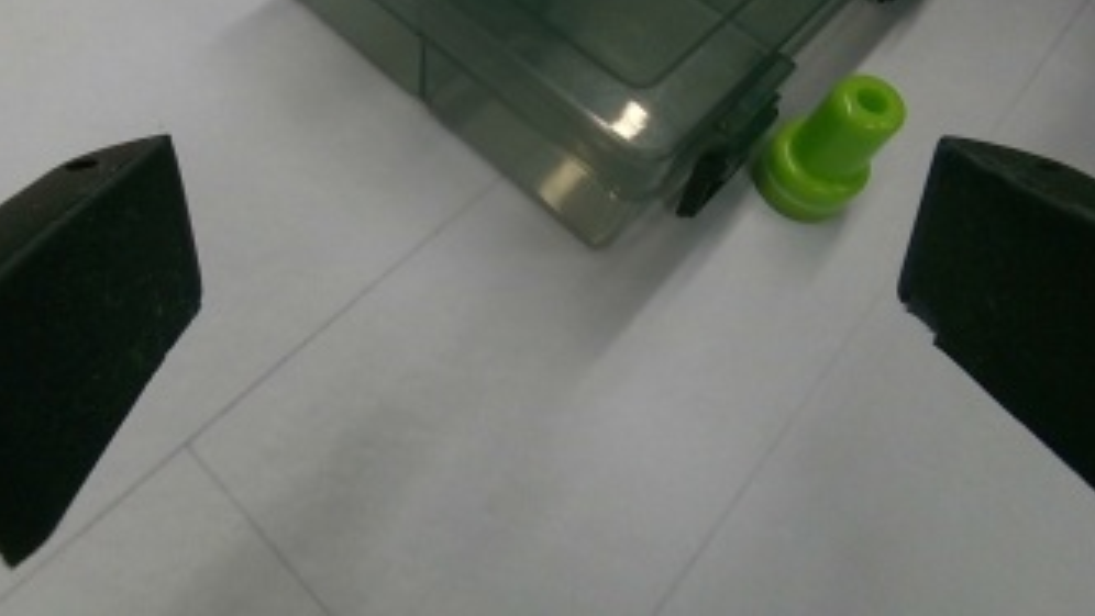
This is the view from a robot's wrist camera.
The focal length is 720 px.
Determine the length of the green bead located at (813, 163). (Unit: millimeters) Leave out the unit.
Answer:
40
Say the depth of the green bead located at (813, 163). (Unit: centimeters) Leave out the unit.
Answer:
18.1
